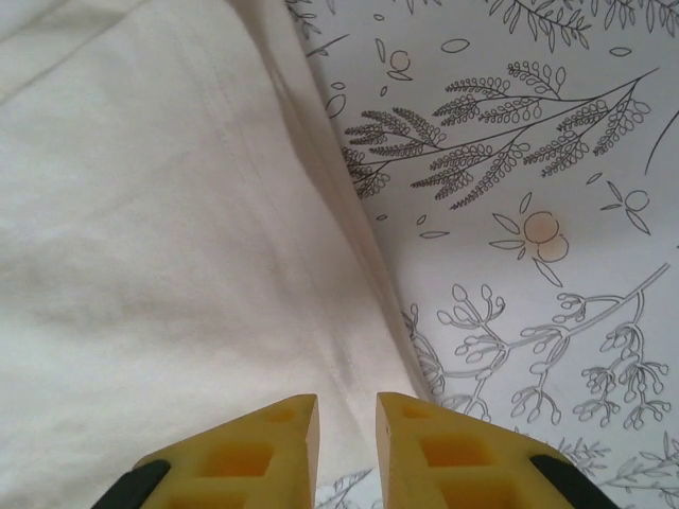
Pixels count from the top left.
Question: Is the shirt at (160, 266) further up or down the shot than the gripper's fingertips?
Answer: up

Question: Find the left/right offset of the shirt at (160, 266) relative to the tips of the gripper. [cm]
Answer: left: 6.1 cm

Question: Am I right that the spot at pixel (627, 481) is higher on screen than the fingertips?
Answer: no

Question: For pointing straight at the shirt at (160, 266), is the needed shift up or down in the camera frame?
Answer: up

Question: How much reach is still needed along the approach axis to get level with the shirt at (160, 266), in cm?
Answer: 5.3 cm

